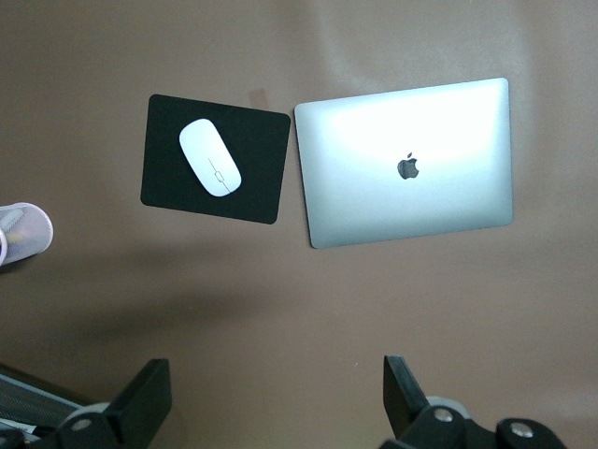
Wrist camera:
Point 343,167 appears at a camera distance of 53 centimetres.
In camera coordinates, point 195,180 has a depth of 54 centimetres.
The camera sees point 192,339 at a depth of 58 centimetres.
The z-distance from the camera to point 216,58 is 51 centimetres.
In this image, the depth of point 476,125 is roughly 52 centimetres.
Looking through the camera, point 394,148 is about 52 centimetres away.
